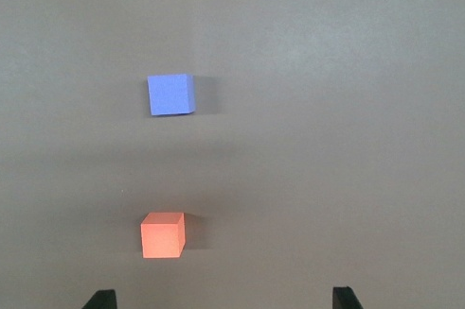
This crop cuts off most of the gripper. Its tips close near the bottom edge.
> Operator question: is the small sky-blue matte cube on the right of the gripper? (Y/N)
N
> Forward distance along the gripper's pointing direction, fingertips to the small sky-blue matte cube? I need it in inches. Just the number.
16.3
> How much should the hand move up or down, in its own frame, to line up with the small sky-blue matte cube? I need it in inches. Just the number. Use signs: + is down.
-4.7
